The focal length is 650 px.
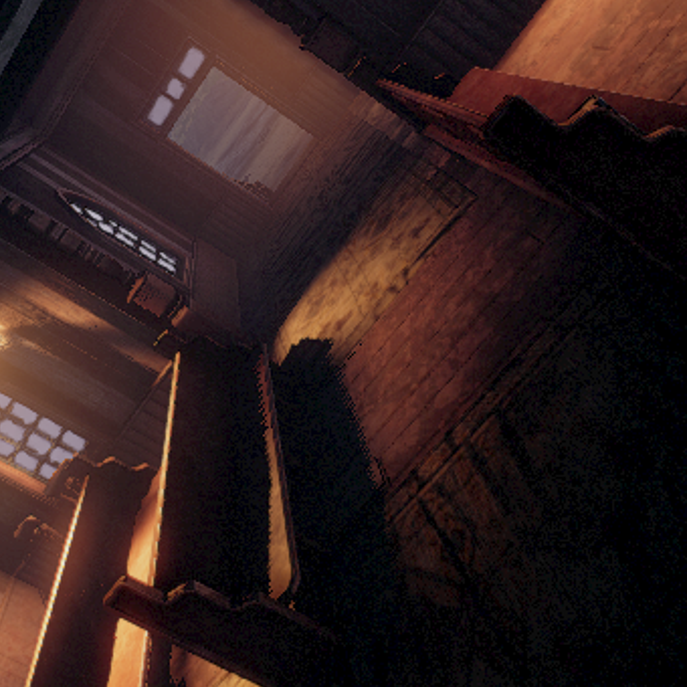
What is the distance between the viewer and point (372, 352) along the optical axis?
5525mm

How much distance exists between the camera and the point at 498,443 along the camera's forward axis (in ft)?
12.6

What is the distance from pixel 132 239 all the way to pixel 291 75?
371 centimetres

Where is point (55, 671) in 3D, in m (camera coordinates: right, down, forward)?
(-2.12, 2.37, 4.89)

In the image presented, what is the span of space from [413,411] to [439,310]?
0.83 metres

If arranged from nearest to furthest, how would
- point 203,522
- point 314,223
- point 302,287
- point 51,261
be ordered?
point 203,522 → point 51,261 → point 302,287 → point 314,223

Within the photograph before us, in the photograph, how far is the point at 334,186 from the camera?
8.52m

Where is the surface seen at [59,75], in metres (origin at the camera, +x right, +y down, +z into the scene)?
(-4.41, -4.17, 9.06)

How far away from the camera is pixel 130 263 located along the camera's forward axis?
8.08 meters

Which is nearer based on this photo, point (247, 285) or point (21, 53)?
point (21, 53)

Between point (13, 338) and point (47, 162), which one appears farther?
point (47, 162)

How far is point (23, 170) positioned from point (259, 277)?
3664 millimetres

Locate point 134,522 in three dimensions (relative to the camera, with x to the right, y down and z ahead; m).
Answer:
(-2.11, 1.76, 6.58)

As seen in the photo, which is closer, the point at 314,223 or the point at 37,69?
the point at 37,69

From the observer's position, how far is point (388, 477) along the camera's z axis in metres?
4.53

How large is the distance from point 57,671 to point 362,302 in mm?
3771

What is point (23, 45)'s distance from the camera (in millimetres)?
5427

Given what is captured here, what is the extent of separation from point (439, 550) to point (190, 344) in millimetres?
3270

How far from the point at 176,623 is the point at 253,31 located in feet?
27.9

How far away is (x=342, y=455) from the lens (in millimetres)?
5119

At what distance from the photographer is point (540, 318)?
4106 millimetres

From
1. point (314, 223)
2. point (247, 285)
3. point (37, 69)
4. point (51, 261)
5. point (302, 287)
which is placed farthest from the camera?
point (247, 285)

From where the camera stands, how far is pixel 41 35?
216 inches
